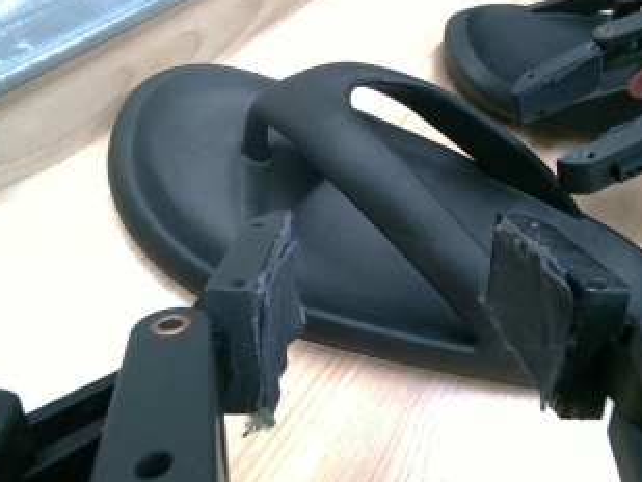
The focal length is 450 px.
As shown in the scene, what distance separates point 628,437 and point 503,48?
0.26 metres

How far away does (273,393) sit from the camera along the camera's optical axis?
87 millimetres

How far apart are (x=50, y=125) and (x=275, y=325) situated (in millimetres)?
167

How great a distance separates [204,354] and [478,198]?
0.646 ft

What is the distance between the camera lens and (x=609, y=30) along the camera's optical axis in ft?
0.62

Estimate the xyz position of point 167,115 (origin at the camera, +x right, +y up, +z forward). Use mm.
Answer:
(-66, 54, 198)

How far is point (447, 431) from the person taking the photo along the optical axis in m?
0.19

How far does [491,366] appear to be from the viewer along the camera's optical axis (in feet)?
0.62

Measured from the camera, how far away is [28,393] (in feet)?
0.52

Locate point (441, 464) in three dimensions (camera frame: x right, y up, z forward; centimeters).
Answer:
(5.0, -9.3, 18.3)

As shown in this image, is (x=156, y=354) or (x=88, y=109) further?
(x=88, y=109)

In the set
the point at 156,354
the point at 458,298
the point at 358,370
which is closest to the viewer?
the point at 156,354

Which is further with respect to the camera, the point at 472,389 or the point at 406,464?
the point at 472,389

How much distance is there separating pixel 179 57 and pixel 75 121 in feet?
0.20

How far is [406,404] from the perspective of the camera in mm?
190

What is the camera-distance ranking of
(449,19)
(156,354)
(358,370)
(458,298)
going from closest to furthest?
(156,354) < (458,298) < (358,370) < (449,19)

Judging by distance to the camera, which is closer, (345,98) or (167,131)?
(345,98)

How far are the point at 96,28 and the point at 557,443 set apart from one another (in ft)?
0.95

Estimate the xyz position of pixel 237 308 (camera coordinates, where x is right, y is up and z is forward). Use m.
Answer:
(-0.014, -0.011, 0.075)

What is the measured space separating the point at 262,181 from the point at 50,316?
9.5 cm

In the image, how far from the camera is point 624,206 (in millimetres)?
278

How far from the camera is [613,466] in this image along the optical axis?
20.3cm

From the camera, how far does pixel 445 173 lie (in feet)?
0.76
